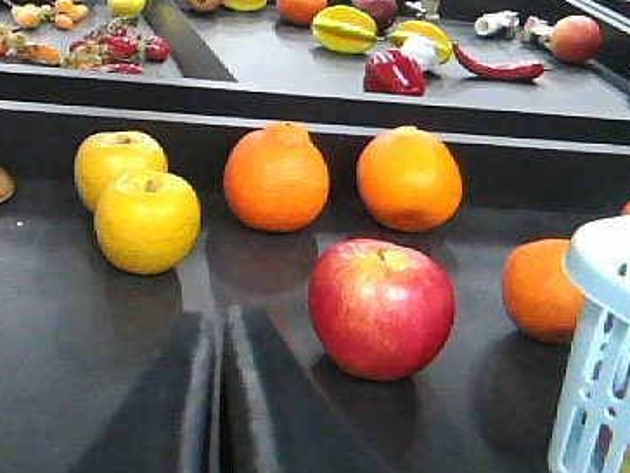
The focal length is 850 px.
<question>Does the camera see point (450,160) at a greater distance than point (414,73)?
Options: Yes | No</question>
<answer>No</answer>
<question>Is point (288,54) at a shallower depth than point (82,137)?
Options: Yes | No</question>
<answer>No</answer>
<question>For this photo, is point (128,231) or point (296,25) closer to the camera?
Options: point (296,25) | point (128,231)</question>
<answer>point (128,231)</answer>
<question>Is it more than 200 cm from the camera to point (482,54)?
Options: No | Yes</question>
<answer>No</answer>
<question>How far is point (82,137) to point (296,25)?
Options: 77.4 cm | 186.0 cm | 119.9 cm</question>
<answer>77.4 cm</answer>
